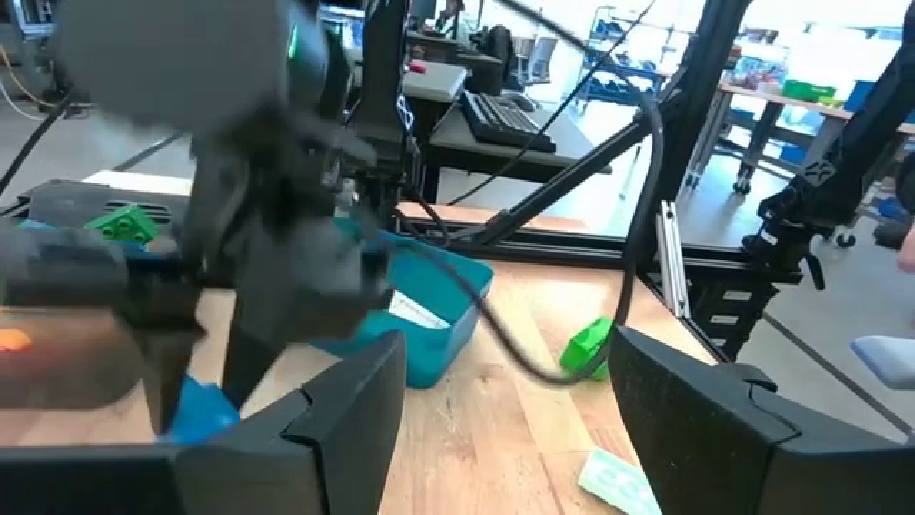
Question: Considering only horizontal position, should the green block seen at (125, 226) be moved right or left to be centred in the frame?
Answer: right

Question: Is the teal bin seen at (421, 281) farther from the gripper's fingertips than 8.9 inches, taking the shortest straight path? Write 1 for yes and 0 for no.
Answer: 1

